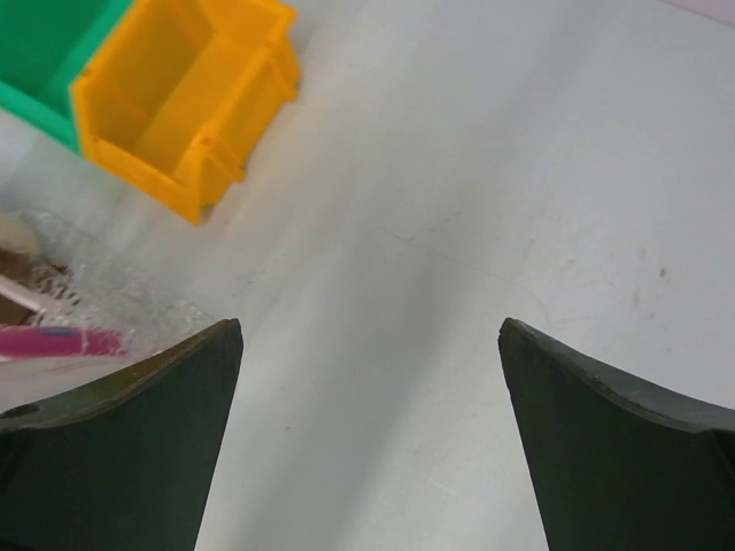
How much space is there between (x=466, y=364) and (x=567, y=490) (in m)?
0.257

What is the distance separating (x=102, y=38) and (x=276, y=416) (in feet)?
1.323

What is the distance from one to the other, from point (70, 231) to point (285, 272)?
0.205 m

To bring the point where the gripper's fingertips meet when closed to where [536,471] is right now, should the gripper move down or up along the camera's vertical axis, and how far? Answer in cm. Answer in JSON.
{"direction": "down", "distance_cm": 3.4}

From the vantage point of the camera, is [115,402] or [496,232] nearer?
[115,402]

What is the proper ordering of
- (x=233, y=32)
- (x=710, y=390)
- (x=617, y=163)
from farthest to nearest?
(x=233, y=32), (x=617, y=163), (x=710, y=390)

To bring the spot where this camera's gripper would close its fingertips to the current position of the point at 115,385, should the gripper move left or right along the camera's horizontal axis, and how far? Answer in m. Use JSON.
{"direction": "left", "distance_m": 0.051}

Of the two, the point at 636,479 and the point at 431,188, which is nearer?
the point at 636,479

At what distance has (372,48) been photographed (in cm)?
41.3

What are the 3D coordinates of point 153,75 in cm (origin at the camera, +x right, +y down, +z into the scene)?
(-19.0, -17.6, 38.6)

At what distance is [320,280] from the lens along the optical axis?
37.6cm

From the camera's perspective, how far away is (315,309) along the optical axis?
0.372 metres

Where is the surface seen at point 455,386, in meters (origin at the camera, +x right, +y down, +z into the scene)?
(0.065, 0.085, 0.351)

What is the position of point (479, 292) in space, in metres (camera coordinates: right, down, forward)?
(0.086, 0.011, 0.364)

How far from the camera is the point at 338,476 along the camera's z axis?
34.6 cm

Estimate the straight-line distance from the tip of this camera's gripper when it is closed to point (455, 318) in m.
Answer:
0.223

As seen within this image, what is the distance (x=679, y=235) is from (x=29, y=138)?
0.589 m

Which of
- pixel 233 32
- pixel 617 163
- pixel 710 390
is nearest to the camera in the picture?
pixel 710 390

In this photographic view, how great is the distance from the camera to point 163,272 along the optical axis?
0.389m

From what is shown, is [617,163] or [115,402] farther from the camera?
[617,163]

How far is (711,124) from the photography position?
37.3cm

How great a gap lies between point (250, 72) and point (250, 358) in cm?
22.2

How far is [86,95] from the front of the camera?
1.112 feet

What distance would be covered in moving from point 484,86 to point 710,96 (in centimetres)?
19.0

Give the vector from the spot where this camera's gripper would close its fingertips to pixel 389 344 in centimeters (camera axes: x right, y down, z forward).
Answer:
(1.5, 3.7, 21.2)

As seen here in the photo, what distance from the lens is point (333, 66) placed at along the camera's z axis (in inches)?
16.26

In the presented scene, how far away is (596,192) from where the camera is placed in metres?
0.371
